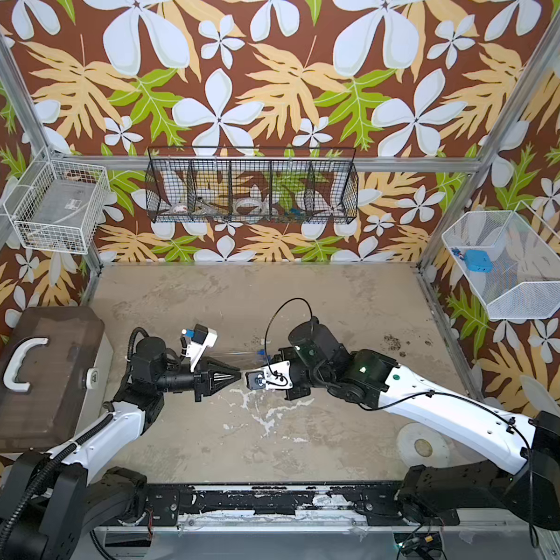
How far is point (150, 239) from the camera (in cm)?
118.1
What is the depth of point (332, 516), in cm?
74.8
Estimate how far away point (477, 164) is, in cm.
94.9
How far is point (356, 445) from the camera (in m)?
0.847
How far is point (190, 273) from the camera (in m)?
1.205
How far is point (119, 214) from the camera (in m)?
1.103
